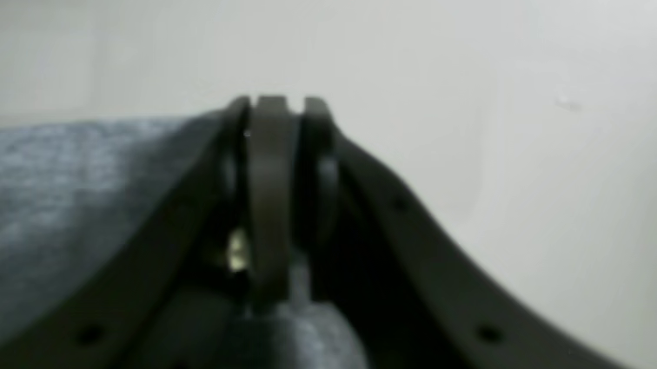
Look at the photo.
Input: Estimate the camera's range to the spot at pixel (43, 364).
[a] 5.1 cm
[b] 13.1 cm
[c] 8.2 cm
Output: a
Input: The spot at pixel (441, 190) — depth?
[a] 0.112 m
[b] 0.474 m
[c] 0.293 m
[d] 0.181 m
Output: a
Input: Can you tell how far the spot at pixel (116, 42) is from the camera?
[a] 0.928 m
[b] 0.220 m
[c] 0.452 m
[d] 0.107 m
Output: d
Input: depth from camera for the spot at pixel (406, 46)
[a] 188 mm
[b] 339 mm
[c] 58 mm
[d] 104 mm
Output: d
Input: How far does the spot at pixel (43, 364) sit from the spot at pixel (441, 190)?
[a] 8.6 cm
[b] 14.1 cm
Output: a
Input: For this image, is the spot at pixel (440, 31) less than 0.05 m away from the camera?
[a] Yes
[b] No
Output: b
